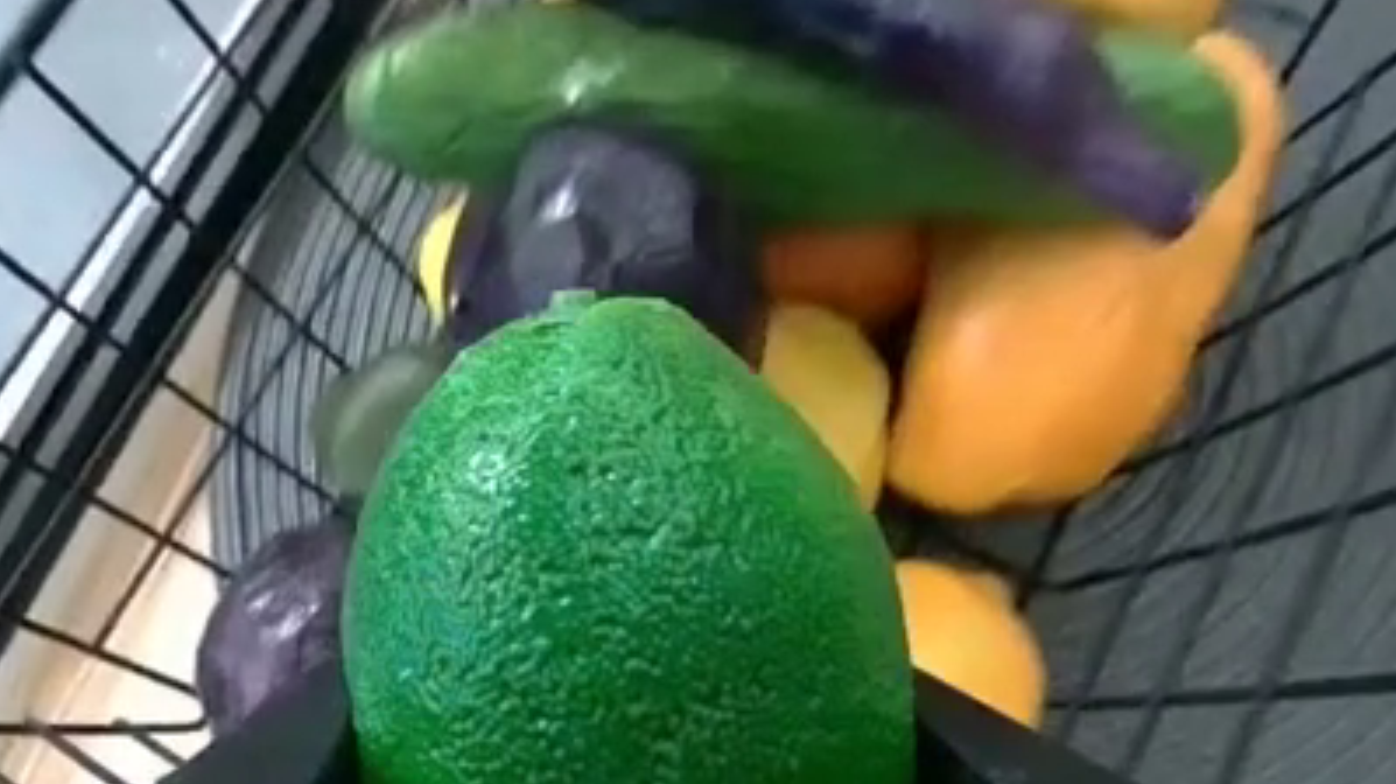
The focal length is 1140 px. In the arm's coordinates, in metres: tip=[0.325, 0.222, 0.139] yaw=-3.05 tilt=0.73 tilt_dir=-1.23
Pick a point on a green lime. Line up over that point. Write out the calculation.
Green lime: pixel (624, 694)
Where the gripper would land: (637, 707)
Gap right in the picture ≈ 0.004 m
Gap up in the picture ≈ -0.005 m
Picture right, in the arm's axes = (cos(yaw), sin(yaw)) = (cos(-3.05), sin(-3.05)) = (-0.996, -0.091)
Picture up, in the arm's axes = (-sin(yaw), cos(yaw)) = (0.091, -0.996)
Move = gap right × picture right + gap up × picture up = 0.004 × (-0.996, -0.091) + (-0.005) × (0.091, -0.996) = (-0.004, 0.005) m
Goal = tip + move = (0.325, 0.222) + (-0.004, 0.005) = (0.321, 0.227) m
Distance to move = √((-0.004)² + 0.005²) = 0.006 m
Lined up before the move (within 0.02 m)? 0.006 < 0.02, so yes
